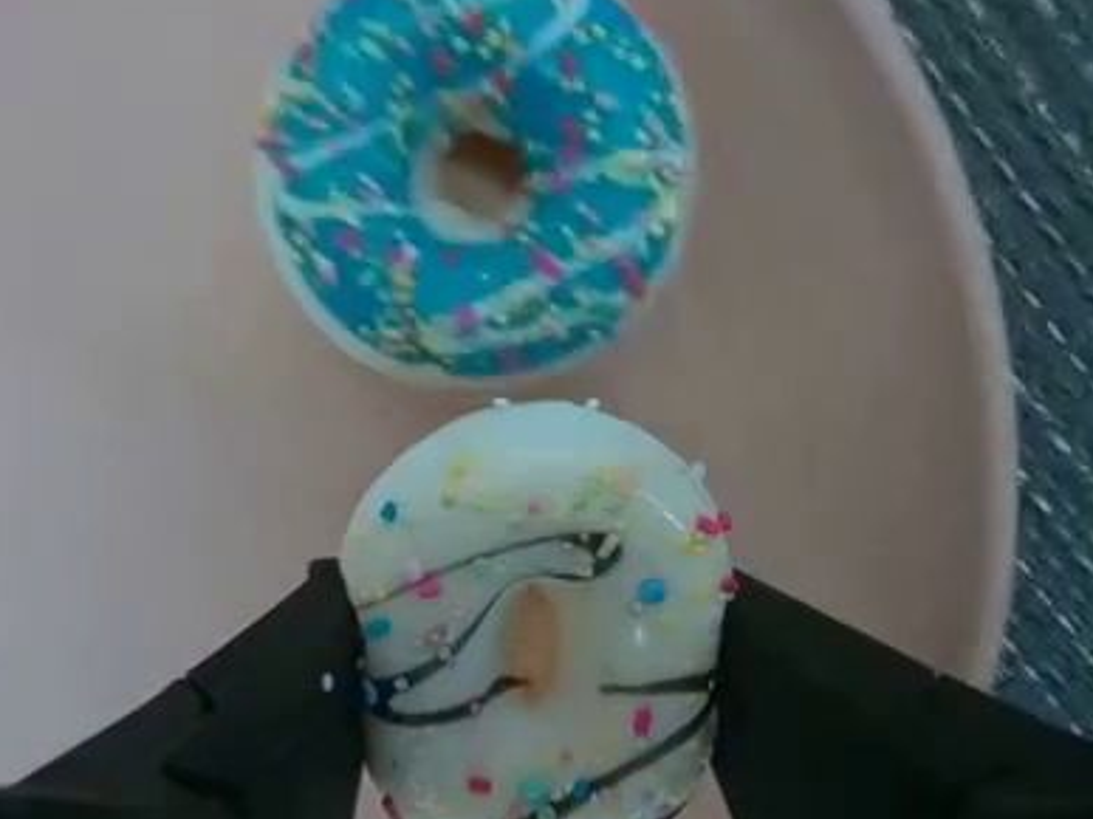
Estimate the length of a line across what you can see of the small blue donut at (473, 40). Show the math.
Physical size ≈ 4.7 cm
Opposite edges: (258, 163), (690, 163)
Apparent size = 690 - 258 = 432 px
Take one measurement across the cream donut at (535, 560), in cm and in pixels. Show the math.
Physical size ≈ 3.6 cm
Opposite edges: (365, 662), (721, 613)
Apparent size = √((721 - 365)² + (662 - 613)²) = 359 px
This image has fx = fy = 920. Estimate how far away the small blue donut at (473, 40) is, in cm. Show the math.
Depth = focal length · physical size / apparent size = 920 · 4.7 / 432 = 10.0 cm
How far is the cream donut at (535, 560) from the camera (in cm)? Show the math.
Depth = focal length · physical size / apparent size = 920 · 3.6 / 359 = 9.2 cm
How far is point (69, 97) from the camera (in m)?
0.114
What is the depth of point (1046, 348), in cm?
11.9
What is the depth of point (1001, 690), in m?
0.125
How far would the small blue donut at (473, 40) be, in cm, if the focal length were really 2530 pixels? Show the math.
Depth = focal length · physical size / apparent size = 2530 · 4.7 / 432 = 27.5 cm
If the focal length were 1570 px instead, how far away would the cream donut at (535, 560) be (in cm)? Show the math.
Depth = focal length · physical size / apparent size = 1570 · 3.6 / 359 = 15.7 cm
